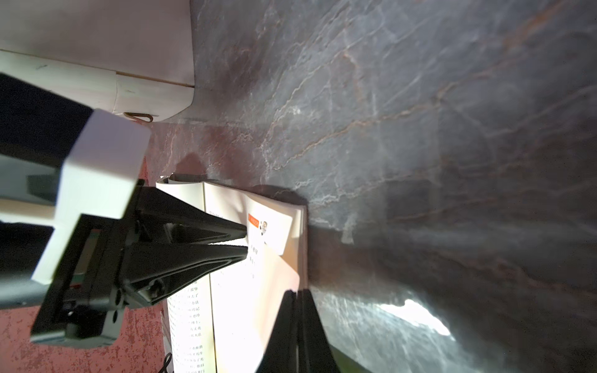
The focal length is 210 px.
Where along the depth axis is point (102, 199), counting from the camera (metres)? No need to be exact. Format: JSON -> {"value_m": 0.08}
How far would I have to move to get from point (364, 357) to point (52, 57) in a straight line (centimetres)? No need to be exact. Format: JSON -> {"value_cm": 33}
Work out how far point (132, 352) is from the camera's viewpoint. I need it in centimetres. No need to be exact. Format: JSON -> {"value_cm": 63}
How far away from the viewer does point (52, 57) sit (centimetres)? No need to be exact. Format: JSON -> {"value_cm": 19}
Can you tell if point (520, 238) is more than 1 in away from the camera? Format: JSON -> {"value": true}
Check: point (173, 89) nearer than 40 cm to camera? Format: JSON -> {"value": true}
